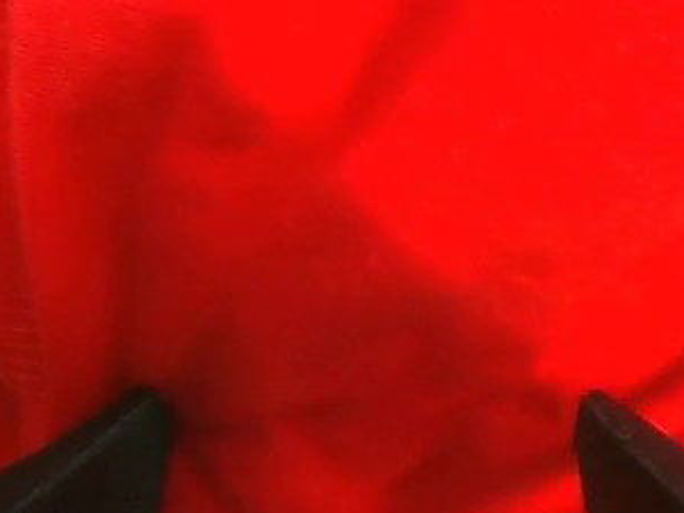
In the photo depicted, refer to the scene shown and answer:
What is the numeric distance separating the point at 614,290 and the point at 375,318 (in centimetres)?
3.6

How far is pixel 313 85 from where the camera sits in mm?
125

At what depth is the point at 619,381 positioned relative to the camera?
0.14 m

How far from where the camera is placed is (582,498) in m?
0.14

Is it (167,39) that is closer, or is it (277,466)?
(167,39)

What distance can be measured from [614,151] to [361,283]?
0.04 meters

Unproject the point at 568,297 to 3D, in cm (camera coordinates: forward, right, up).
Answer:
(12.9, 3.3, -0.6)

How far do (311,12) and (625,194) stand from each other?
0.05 m

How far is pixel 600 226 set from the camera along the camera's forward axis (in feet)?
0.41

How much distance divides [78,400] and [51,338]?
12 millimetres

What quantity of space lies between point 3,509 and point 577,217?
0.271ft

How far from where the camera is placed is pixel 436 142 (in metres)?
0.12

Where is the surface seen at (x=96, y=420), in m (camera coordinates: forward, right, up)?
(0.133, -0.036, -0.024)

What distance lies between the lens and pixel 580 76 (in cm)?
12.4

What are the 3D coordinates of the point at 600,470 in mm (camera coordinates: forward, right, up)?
(131, 39, -32)

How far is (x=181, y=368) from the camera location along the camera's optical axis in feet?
0.47

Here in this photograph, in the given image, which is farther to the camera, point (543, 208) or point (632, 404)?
point (632, 404)

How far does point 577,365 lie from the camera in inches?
5.41

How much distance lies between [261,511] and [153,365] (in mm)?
29

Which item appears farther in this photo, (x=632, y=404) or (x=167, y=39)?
(x=632, y=404)

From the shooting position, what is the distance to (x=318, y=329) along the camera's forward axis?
133 mm
